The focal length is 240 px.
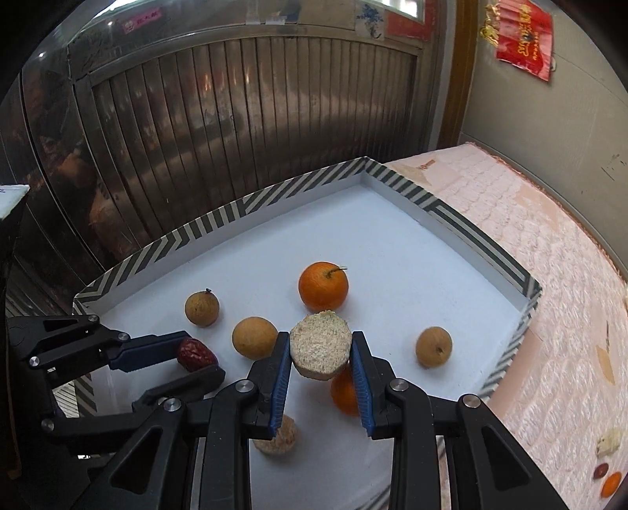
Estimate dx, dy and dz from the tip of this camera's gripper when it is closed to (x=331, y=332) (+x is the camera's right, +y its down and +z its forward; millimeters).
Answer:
(6, -11, -18)

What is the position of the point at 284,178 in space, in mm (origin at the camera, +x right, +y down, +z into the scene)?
(-54, -177, 400)

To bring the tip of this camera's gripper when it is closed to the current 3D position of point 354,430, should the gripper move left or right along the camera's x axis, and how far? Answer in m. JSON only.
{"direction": "right", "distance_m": 0.021}

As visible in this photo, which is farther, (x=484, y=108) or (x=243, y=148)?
(x=484, y=108)

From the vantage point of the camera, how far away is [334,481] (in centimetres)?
9.8

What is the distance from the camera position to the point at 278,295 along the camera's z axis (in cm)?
17.3

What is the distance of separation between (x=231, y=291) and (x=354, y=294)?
92mm

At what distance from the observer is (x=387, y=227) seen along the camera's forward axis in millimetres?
218

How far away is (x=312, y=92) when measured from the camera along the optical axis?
0.306 meters

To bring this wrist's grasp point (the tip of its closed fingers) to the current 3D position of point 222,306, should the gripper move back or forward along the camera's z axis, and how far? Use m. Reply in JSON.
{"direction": "forward", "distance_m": 0.038}

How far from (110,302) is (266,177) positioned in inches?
12.13

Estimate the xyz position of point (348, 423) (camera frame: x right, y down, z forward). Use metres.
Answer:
(0.019, 0.082, 0.120)

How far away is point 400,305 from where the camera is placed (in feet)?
0.550

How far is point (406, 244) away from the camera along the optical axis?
0.669ft

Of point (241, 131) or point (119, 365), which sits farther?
point (241, 131)

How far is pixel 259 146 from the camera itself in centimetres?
32.6

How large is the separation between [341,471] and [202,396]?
0.087 metres

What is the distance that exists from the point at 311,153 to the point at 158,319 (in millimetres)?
370

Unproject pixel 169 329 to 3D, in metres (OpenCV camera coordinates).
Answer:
(-0.109, 0.038, 0.154)

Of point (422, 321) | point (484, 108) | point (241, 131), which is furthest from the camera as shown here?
point (484, 108)

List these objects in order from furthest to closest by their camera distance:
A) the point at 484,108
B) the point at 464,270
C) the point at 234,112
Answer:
1. the point at 484,108
2. the point at 234,112
3. the point at 464,270

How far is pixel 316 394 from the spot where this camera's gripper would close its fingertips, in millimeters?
31

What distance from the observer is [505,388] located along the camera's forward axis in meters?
0.122

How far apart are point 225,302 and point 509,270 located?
0.232 meters

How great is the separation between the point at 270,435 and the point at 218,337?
0.102 metres

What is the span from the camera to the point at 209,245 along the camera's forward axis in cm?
19.8

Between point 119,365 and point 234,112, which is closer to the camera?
point 119,365
